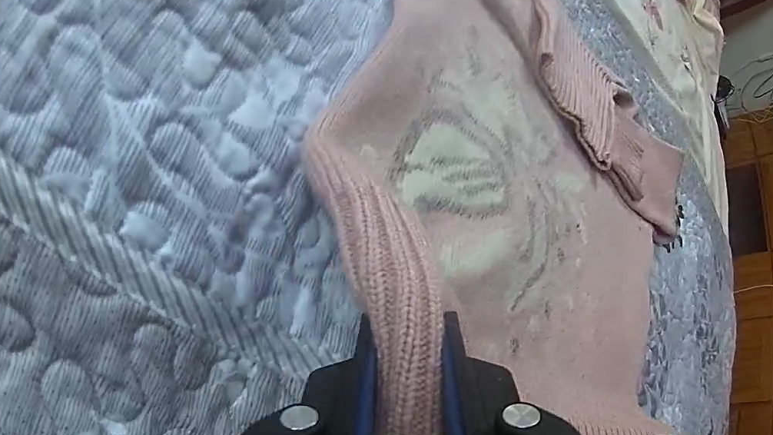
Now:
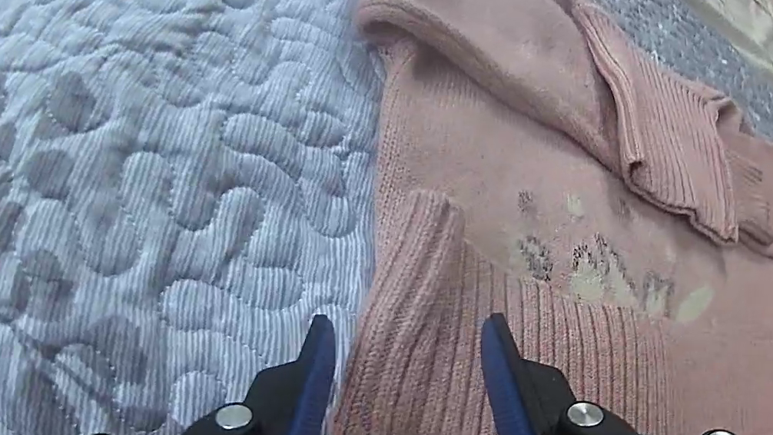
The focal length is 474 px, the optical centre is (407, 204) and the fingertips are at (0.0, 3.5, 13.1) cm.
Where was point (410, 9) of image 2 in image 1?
out of view
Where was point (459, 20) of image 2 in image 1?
out of view
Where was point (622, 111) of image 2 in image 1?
[544, 33]
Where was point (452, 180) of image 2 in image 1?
[434, 0]
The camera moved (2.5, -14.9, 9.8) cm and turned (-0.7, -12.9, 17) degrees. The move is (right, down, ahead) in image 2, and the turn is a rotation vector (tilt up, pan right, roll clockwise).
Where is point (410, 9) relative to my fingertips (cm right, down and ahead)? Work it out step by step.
Same point in image 1: out of view, so can't triangulate
Depth ≈ 19.6 cm
Right of the camera ≈ 0.2 cm
Down from the camera ≈ -8.6 cm
From the fingertips = (right, down, depth) − fingertips = (0.2, -8.6, 19.6) − (0.0, 3.5, 13.1) = (0.2, -12.1, 6.5) cm
Between the fingers? no
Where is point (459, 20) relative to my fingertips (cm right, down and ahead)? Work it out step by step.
Same point in image 1: out of view, so can't triangulate
Depth ≈ 23.0 cm
Right of the camera ≈ 2.7 cm
Down from the camera ≈ -9.5 cm
From the fingertips = (right, down, depth) − fingertips = (2.7, -9.5, 23.0) − (0.0, 3.5, 13.1) = (2.7, -13.0, 9.9) cm
Between the fingers? no
